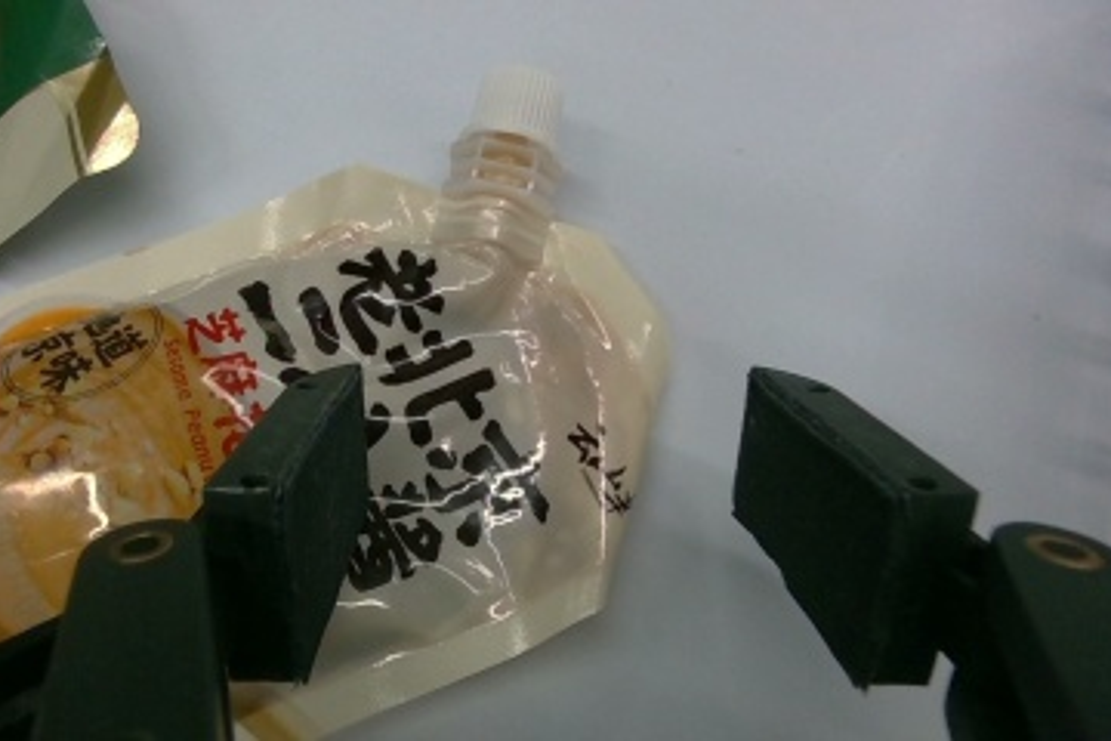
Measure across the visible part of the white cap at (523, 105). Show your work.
Real span ≈ 1.8 cm
Edge pixels: (477, 97), (559, 112)
Span in pixels = sqrt((559 - 477)^2 + (112 - 97)^2) = 83 px
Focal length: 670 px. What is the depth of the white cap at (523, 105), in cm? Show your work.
Depth = focal length * real span / span in pixels = 670 * 1.8 / 83 = 14.5 cm
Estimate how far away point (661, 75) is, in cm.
16.2
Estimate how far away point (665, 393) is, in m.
0.125
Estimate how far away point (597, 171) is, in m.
0.148
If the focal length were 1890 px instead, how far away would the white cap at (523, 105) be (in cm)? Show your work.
Depth = focal length * real span / span in pixels = 1890 * 1.8 / 83 = 41.0 cm
